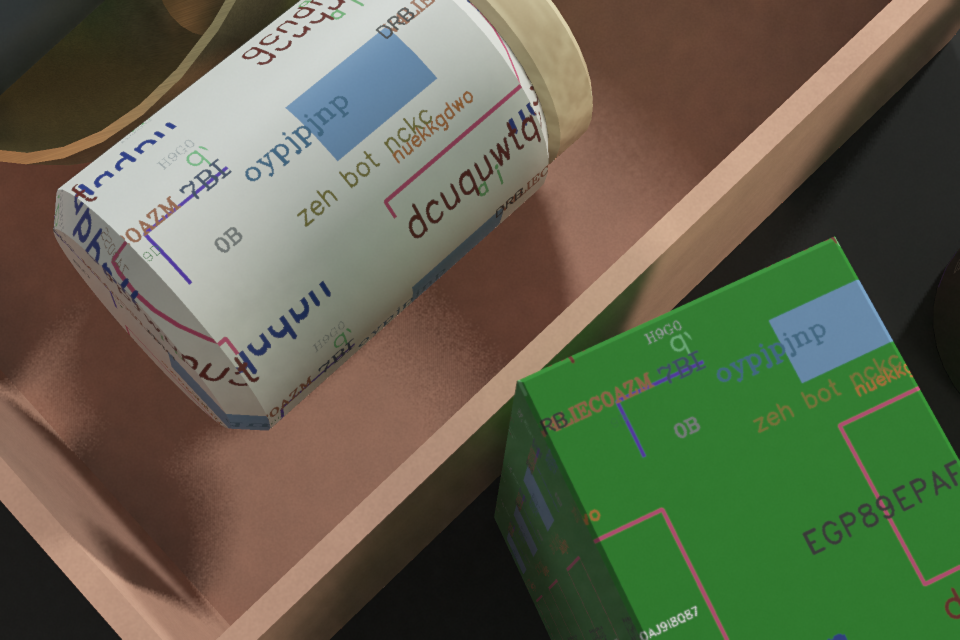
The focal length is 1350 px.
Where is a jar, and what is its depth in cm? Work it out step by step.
Pixel: (320, 187)
Opposite edges: (236, 51), (438, 277)
Apparent size = √((438 − 236)² + (277 − 51)²) = 303 px
True size ≈ 6.7 cm
Distance from the camera = focal length × true size ÷ apparent size = 1350 × 6.7 ÷ 303 = 29.9 cm
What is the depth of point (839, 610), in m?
0.204
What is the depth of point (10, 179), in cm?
42.5
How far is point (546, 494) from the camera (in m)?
0.242
